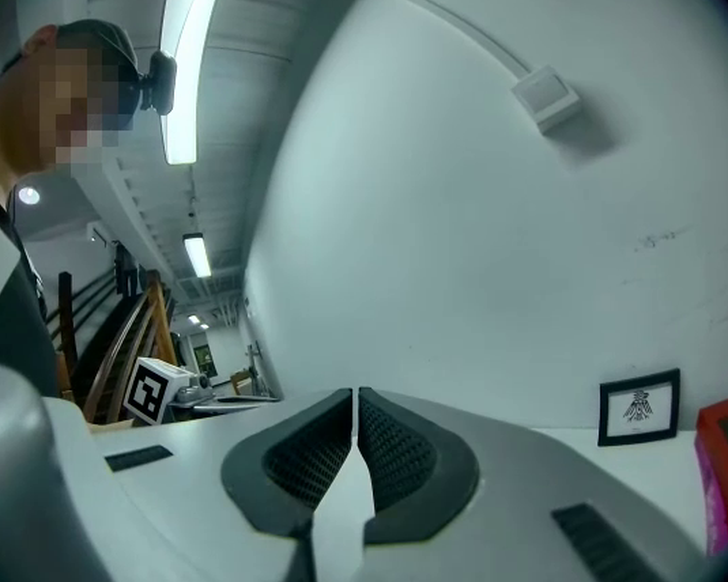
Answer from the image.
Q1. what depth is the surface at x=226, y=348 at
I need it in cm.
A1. 346.8 cm

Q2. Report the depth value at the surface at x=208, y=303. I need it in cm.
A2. 327.6 cm

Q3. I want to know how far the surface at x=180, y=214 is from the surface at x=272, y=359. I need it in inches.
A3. 77.1 in

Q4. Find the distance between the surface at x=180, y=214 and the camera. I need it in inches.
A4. 61.8 in

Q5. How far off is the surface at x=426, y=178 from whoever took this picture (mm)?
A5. 433 mm

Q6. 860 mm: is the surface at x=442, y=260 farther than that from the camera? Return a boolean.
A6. False

